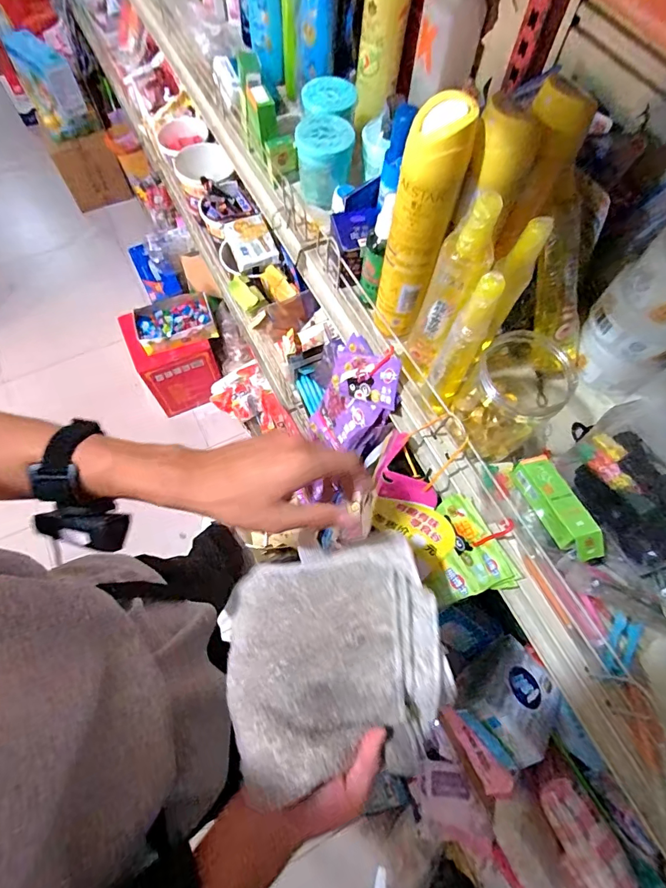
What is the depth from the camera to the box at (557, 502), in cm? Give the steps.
Opposite edges: (522, 460), (596, 560)
True size across the view ≈ 11.7 cm
Apparent size = √((596 - 522)² + (560 - 460)²) = 124 px
Focal length ≈ 440 px
Depth = focal length × true size / apparent size = 440 × 11.7 / 124 = 41.5 cm
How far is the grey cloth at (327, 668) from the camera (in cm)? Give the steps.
Opposite edges: (354, 545), (405, 777)
True size across the view ≈ 19.9 cm
Apparent size = √((405 - 354)² + (777 - 545)²) = 238 px
Depth = focal length × true size / apparent size = 440 × 19.9 / 238 = 36.8 cm
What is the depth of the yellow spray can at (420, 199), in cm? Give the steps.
Opposite edges: (453, 90), (392, 338)
True size across the view ≈ 24.6 cm
Apparent size = √((453 - 392)² + (338 - 90)²) = 255 px
Depth = focal length × true size / apparent size = 440 × 24.6 / 255 = 42.4 cm
